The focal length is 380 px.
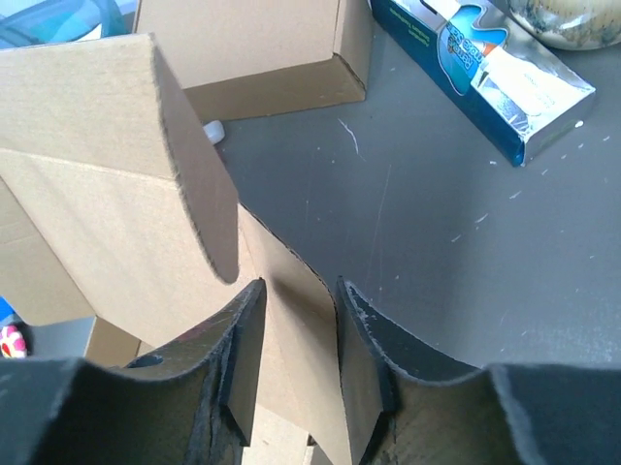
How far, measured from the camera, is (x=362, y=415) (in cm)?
7.8

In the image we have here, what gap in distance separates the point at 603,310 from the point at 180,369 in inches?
10.33

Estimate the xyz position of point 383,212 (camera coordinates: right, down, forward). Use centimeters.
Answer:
(6.0, -1.9, 31.1)

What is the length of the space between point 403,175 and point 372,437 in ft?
0.862

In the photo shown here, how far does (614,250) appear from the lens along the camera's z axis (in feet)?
0.765

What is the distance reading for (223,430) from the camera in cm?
6.8

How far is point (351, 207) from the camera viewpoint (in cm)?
32.5

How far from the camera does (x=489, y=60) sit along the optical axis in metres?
0.245

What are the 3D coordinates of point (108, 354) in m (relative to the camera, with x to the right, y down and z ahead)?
(-0.197, 0.116, 0.367)

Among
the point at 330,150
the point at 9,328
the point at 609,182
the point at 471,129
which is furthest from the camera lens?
the point at 9,328

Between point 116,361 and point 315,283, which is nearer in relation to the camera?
point 315,283

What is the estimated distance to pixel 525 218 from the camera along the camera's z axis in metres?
0.260

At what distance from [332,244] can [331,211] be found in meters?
0.029

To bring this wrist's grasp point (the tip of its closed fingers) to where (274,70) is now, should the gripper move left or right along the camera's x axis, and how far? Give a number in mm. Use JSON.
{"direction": "left", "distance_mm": 26}

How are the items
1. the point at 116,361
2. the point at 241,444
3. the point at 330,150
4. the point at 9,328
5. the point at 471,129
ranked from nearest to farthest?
the point at 241,444
the point at 471,129
the point at 330,150
the point at 116,361
the point at 9,328

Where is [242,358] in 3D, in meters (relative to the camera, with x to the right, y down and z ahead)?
(-0.015, 0.027, 0.084)

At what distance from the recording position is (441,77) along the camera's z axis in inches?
11.50

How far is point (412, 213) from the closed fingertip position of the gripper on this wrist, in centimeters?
17.6

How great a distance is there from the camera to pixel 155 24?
0.399 metres

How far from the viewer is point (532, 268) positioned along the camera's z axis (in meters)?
0.253

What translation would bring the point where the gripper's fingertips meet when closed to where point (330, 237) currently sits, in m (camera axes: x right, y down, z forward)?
(0.021, -0.018, 0.182)

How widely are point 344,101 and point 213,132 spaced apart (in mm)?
147

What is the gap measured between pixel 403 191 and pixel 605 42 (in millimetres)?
153

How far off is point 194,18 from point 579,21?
0.321m

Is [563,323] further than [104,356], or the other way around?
[104,356]

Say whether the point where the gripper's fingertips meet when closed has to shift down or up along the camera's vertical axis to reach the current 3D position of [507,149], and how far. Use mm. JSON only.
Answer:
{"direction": "up", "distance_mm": 79}

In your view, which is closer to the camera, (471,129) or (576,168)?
(576,168)
